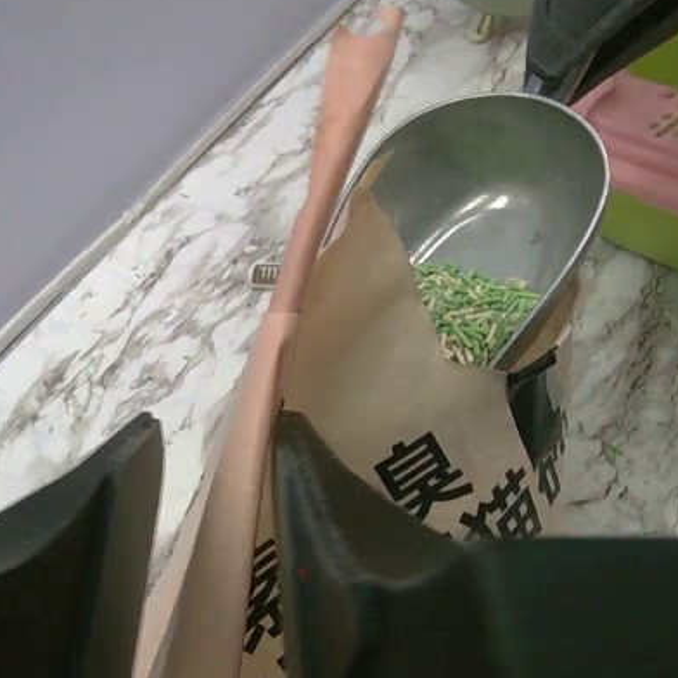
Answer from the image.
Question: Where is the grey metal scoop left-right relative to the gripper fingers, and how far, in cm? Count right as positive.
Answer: 9

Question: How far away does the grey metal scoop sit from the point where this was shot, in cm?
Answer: 23

